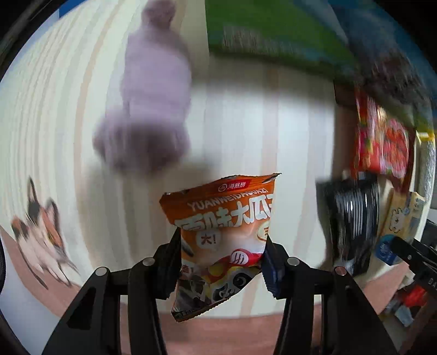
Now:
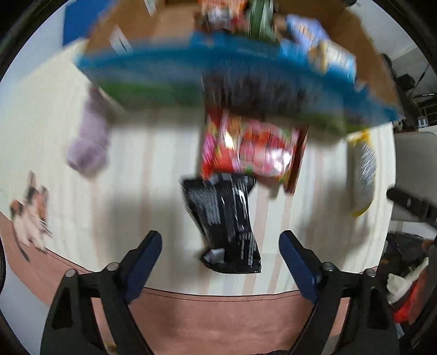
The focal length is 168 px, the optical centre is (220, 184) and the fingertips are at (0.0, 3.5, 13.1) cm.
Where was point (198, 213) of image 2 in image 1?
[339, 220]
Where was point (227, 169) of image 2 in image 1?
[376, 170]
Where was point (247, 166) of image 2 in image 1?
[389, 167]
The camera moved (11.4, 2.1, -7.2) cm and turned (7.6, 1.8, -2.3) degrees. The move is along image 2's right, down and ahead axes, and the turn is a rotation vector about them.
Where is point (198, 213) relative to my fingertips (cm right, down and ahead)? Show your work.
In image 1: (339, 220)
Lens distortion: too large to triangulate
Estimated depth ≈ 17.2 cm
Right of the camera = (x − centre x) × depth / focal length = (198 − 220) × 17.2 / 168 = -2.3 cm
Down from the camera = (y − centre y) × depth / focal length = (213 − 184) × 17.2 / 168 = 3.0 cm
From the fingertips = (right, down, depth) − fingertips = (-2.3, 3.0, 17.2) − (0.0, 3.5, 13.1) = (-2.3, -0.5, 4.1) cm
If I closed now, would that point be between the fingertips? no
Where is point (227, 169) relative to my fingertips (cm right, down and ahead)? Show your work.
In image 1: (376, 170)
Lens distortion: too large to triangulate
Estimated depth ≈ 16.5 cm
Right of the camera = (x − centre x) × depth / focal length = (227 − 220) × 16.5 / 168 = 0.7 cm
Down from the camera = (y − centre y) × depth / focal length = (169 − 184) × 16.5 / 168 = -1.5 cm
From the fingertips = (right, down, depth) − fingertips = (0.7, -1.5, 16.5) − (0.0, 3.5, 13.1) = (0.7, -5.0, 3.4) cm
If I closed now, would that point be between the fingertips? no
